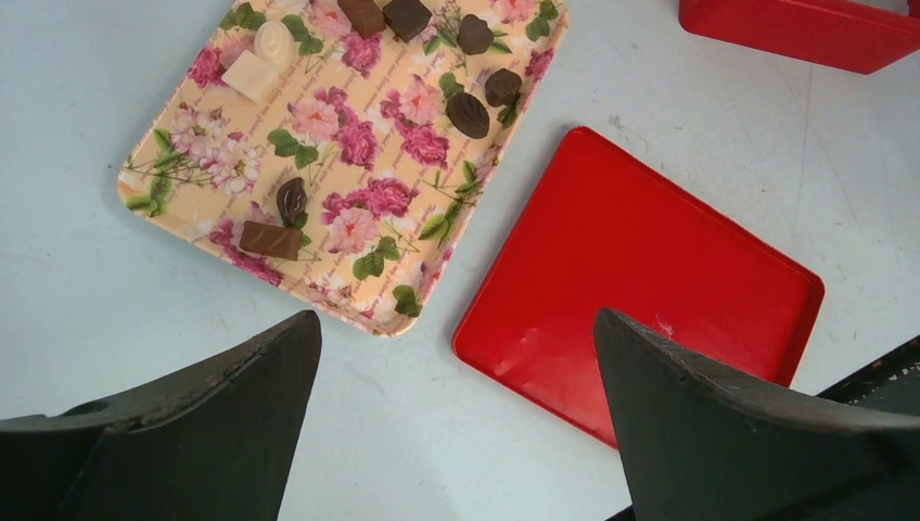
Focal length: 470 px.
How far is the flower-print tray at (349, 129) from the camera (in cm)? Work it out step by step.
True span ~ 21.5 cm
Opposite edges: (211, 38), (487, 179)
Apparent span = sqrt((487 - 211)**2 + (179 - 38)**2) = 310 px
Depth = focal length * true span / apparent span = 470 * 21.5 / 310 = 32.6 cm
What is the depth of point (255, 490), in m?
0.101
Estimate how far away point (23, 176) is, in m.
0.300
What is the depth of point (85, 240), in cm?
30.1
